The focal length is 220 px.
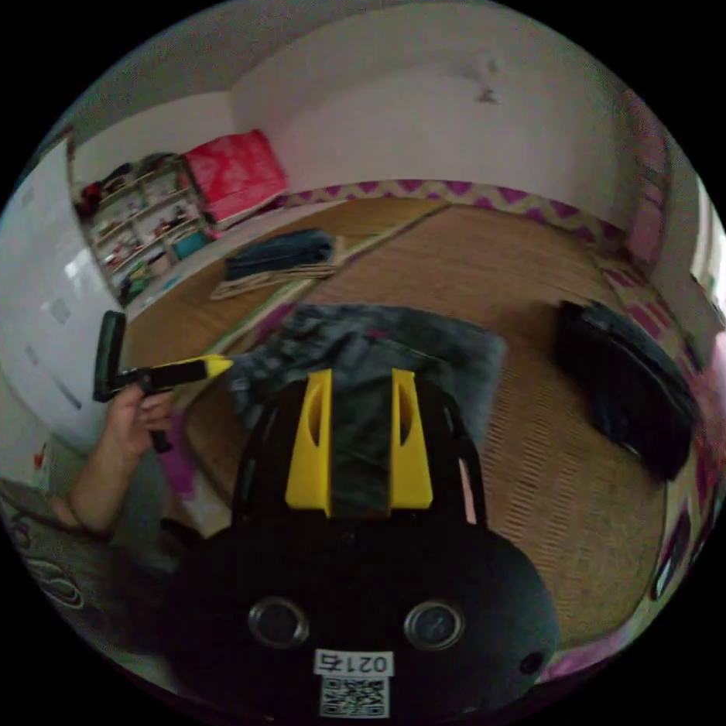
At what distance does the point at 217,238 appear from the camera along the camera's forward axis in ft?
6.222

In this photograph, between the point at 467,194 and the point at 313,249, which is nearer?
the point at 313,249

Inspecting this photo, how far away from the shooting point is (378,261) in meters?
0.644

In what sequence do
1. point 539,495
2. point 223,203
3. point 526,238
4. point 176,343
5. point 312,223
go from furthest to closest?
point 223,203 > point 312,223 > point 526,238 > point 176,343 > point 539,495

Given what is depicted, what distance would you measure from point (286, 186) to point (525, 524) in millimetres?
3208

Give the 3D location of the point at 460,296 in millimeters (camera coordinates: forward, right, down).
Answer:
(480, 233, -161)

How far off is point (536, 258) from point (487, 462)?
833 millimetres

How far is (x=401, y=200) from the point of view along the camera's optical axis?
145.9cm

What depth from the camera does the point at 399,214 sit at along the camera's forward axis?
43.90 inches

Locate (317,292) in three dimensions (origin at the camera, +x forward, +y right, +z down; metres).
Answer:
(0.557, -0.120, -0.186)

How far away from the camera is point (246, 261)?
0.592 meters

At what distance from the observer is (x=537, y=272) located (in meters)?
0.553

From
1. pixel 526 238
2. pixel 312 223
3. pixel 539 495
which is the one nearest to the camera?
pixel 539 495

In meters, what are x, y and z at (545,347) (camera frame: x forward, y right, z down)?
(0.339, 0.355, -0.033)

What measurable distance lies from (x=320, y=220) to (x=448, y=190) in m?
1.074

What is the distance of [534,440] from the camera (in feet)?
0.768

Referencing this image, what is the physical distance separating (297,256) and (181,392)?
1.617 feet

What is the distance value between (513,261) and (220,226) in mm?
2690

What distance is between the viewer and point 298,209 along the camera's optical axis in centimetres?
195.1

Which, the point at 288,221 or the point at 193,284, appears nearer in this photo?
the point at 193,284

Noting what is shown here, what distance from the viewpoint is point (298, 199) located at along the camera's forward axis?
212.8 cm

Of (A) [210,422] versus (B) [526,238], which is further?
(B) [526,238]

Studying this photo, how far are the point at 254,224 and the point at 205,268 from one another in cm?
115.0
